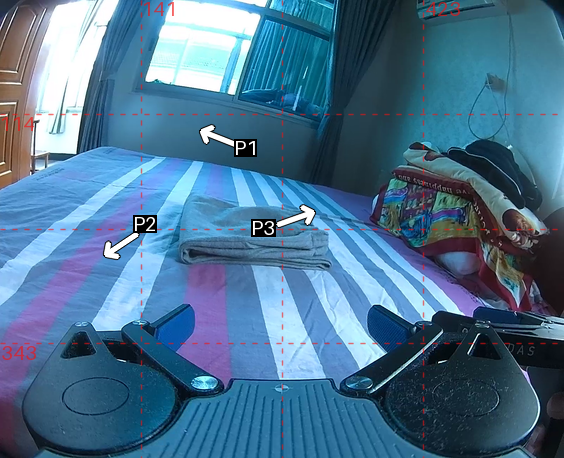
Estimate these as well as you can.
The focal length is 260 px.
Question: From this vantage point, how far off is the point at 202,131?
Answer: 180.5 centimeters

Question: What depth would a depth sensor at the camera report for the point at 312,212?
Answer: 90.8 centimeters

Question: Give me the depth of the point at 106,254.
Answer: 35.9 centimeters

